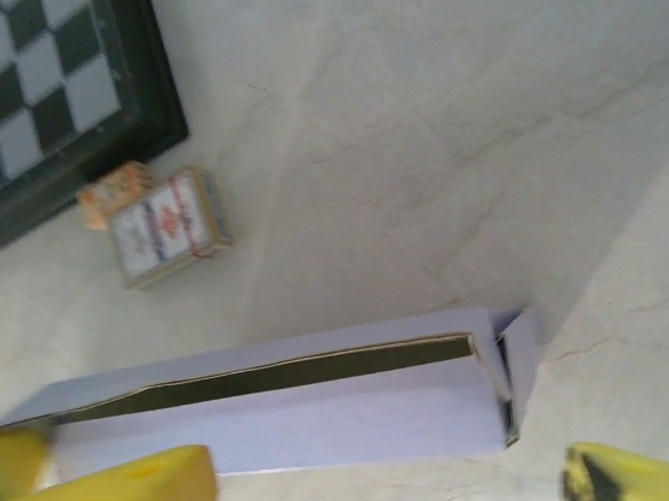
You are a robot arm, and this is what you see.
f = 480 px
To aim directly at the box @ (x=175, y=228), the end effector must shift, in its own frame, down.
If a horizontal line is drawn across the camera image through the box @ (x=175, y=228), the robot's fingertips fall below it.
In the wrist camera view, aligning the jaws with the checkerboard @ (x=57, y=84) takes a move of 0.231 m left and 0.057 m up.
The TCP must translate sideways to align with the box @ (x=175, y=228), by 0.142 m left.
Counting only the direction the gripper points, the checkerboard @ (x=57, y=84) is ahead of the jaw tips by 0.292 m.
